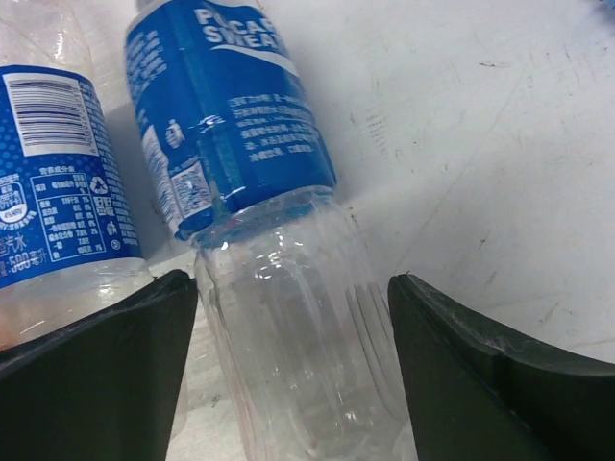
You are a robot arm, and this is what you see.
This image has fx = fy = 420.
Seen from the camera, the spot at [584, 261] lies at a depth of 6.6 inches.
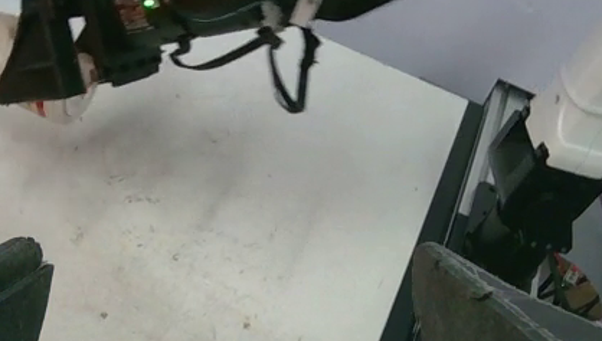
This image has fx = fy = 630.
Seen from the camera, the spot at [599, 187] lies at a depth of 18.9 inches.
